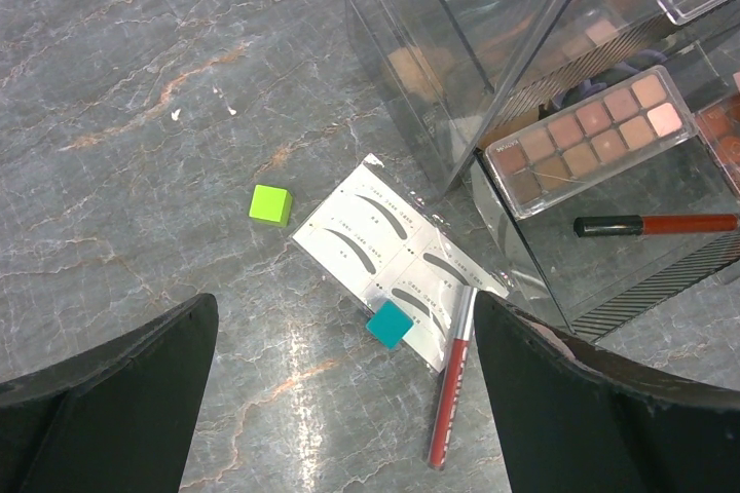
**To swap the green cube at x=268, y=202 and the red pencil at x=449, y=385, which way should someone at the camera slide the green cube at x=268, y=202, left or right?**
Right.

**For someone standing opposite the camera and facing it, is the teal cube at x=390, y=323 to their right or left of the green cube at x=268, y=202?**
Left.

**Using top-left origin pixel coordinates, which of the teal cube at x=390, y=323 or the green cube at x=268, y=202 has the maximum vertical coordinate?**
The teal cube.

